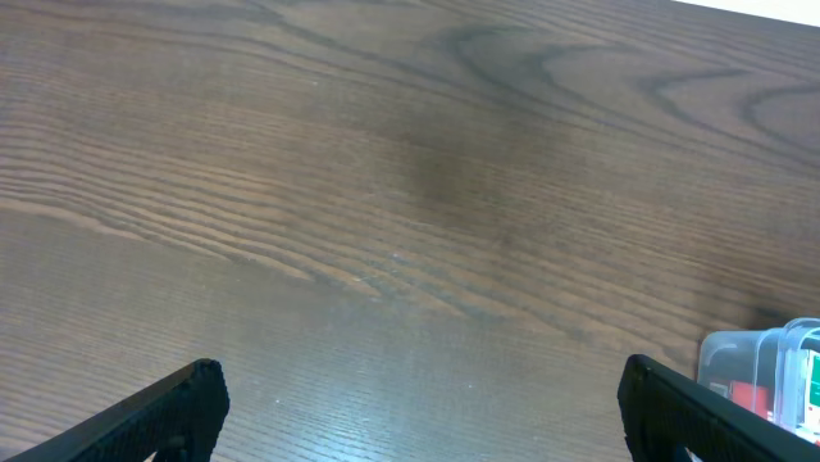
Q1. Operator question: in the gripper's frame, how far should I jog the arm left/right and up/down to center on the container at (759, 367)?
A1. 25 centimetres to the right, 15 centimetres down

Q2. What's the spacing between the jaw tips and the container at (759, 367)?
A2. ~33 centimetres

